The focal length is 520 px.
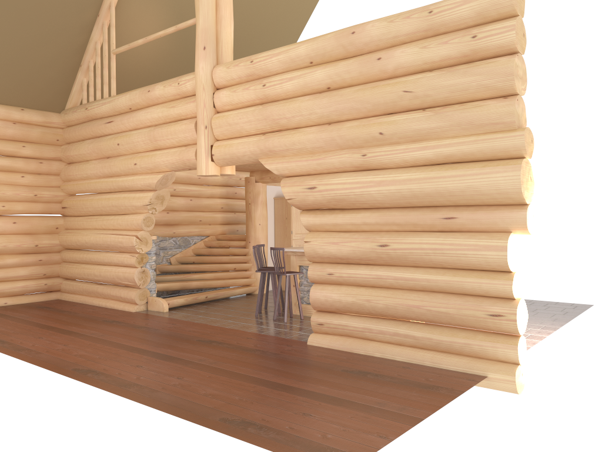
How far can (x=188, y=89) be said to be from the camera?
9434 millimetres

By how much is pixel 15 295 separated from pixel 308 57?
28.3ft

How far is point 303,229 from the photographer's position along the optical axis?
1370 cm

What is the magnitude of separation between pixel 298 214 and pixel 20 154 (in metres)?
6.61

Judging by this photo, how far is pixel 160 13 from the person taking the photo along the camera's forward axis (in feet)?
40.3

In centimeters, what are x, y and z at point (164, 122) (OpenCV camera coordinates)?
(-262, -199, 1002)

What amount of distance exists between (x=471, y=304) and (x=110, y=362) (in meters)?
4.56

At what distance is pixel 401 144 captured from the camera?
6744 mm

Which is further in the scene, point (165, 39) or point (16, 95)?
point (165, 39)

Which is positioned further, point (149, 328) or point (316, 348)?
point (149, 328)

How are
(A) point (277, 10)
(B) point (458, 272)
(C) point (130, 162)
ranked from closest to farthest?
(B) point (458, 272) → (C) point (130, 162) → (A) point (277, 10)

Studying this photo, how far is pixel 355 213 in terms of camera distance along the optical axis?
7.25 metres

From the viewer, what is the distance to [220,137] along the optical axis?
895 centimetres

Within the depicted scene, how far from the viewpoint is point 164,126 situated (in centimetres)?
981

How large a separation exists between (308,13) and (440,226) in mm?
10777

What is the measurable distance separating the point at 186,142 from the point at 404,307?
5.14 metres

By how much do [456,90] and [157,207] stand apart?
6.51m

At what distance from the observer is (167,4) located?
12.3m

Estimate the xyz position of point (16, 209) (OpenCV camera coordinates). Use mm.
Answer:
(-6354, -374, 11630)

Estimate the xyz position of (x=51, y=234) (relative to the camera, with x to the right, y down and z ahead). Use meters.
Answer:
(-5.88, 0.20, 12.27)

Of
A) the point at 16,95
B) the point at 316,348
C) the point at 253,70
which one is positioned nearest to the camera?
the point at 316,348

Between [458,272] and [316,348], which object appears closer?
[458,272]

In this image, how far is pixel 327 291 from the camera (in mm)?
7425
